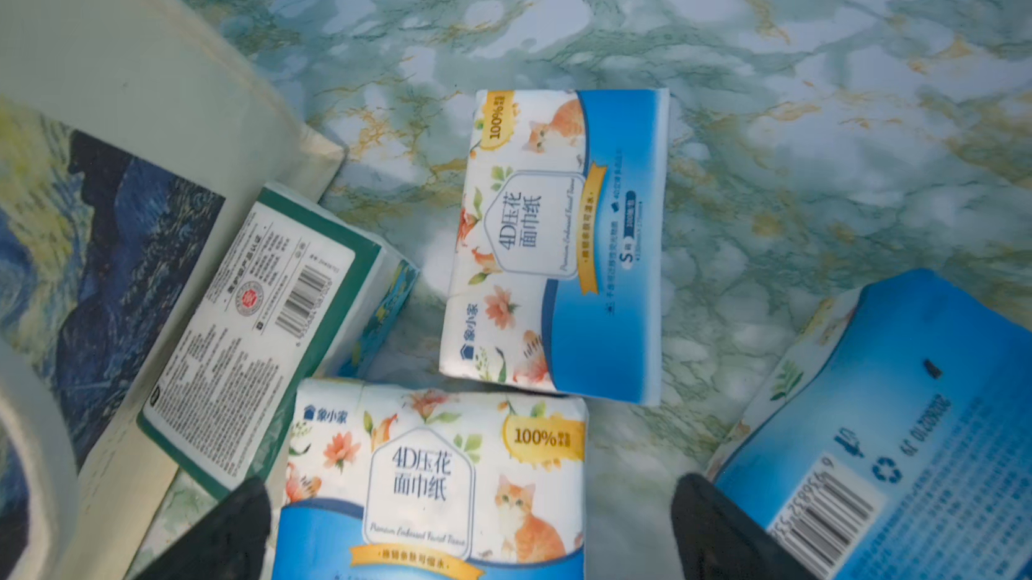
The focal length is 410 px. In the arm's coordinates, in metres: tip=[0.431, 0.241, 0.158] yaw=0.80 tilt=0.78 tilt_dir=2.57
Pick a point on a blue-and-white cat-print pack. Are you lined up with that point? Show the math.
Blue-and-white cat-print pack: at (435, 505)
Going straight down, the gripper lands at: (498, 457)
Offset right in the picture: about -0.026 m
Offset up in the picture: about -0.017 m
Picture right, in the arm's axes = (cos(yaw), sin(yaw)) = (cos(0.80), sin(0.80)) = (0.697, 0.717)
Picture up, in the arm's axes = (-sin(yaw), cos(yaw)) = (-0.717, 0.697)
Move = offset right * picture right + offset up * picture up = -0.026 * (0.697, 0.717) + (-0.017) * (-0.717, 0.697) = (-0.006, -0.030) m
Goal = tip + move = (0.431, 0.241) + (-0.006, -0.030) = (0.425, 0.211) m
Distance to move = sqrt((-0.006)^2 + (-0.030)^2) = 0.031 m
Lined up (within 0.02 m)? 0.031 >= 0.02, so no
